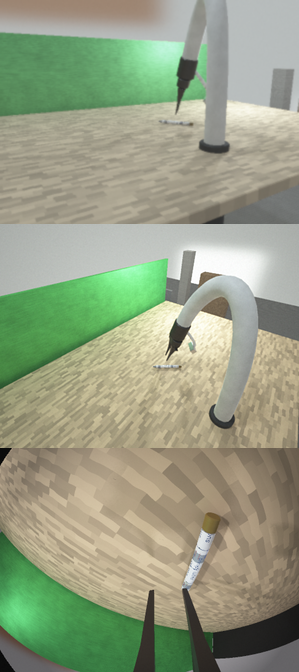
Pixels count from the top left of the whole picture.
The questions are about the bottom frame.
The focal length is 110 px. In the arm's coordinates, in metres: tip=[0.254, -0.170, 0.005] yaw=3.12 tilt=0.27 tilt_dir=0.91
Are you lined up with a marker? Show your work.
Marker: at (202, 547)
Going straight down, the gripper lands at: (170, 563)
Offset right in the image ≈ 0.029 m
Offset up in the image ≈ 0.044 m
Image right, in the arm's axes = (cos(yaw), sin(yaw)) = (cos(3.12), sin(3.12)) = (-1.000, 0.022)
Image up, in the arm's axes = (-sin(yaw), cos(yaw)) = (-0.022, -1.000)
Move = offset right × image right + offset up × image up = 0.029 × (-1.000, 0.022) + 0.044 × (-0.022, -1.000) = (-0.030, -0.043) m
Goal = tip + move = (0.254, -0.170) + (-0.030, -0.043) = (0.224, -0.213) m
Distance to move = √((-0.030)² + (-0.043)²) = 0.052 m
Lined up (within 0.02 m)? 0.052 ≥ 0.02, so no
